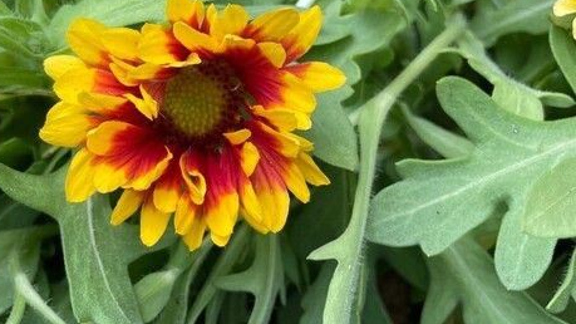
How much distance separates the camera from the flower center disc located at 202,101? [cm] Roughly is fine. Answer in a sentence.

The distance from the camera to the flower center disc located at 202,101 is 38 cm.

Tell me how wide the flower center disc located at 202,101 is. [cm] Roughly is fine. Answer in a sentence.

The true width of the flower center disc located at 202,101 is 2 cm.

